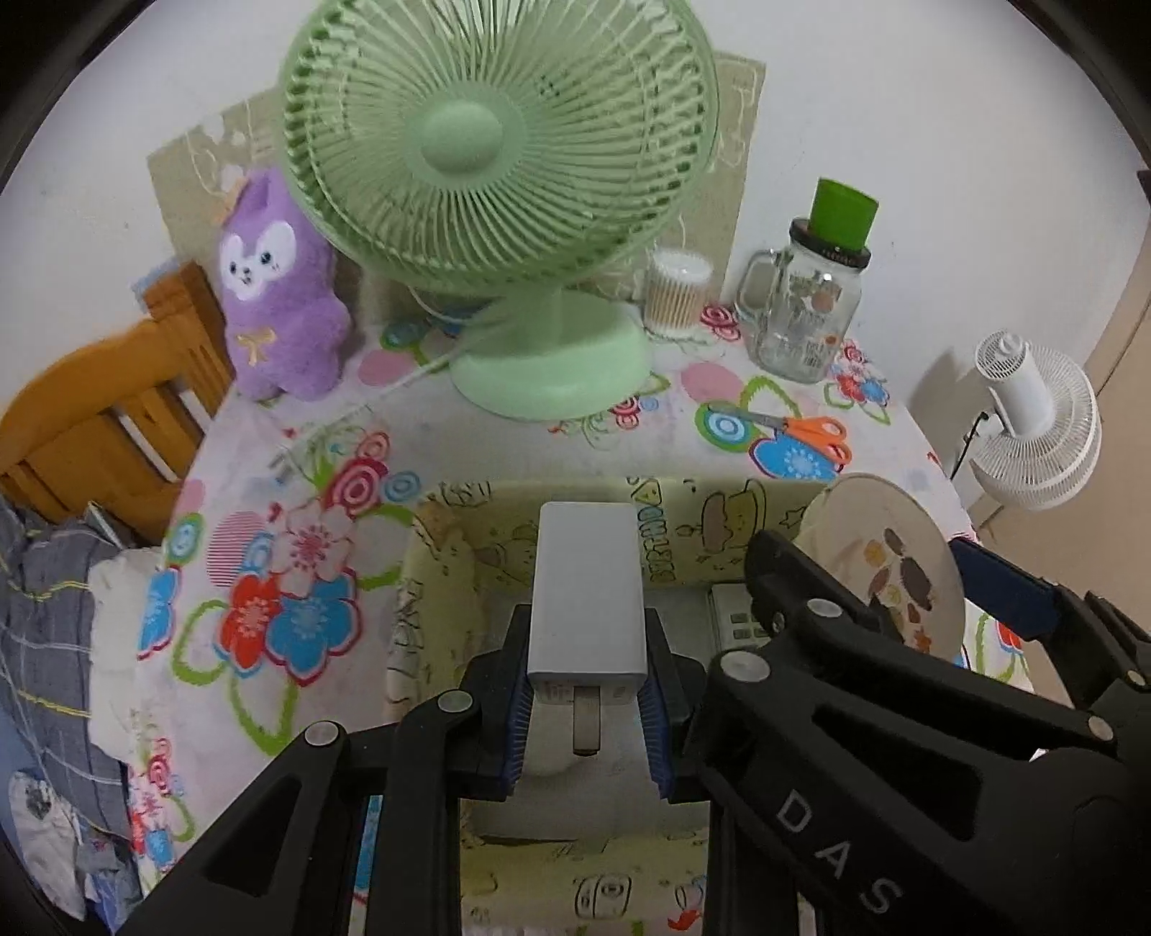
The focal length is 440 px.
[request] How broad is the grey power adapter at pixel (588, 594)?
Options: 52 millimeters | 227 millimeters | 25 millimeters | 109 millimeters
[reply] 25 millimeters
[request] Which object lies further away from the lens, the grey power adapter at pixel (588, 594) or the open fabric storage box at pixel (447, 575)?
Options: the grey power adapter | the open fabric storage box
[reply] the open fabric storage box
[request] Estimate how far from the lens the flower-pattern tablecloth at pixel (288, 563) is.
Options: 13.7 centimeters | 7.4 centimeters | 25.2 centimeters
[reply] 25.2 centimeters
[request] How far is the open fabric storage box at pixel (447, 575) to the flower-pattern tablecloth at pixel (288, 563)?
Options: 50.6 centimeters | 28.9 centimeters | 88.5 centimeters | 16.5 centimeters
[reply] 16.5 centimeters
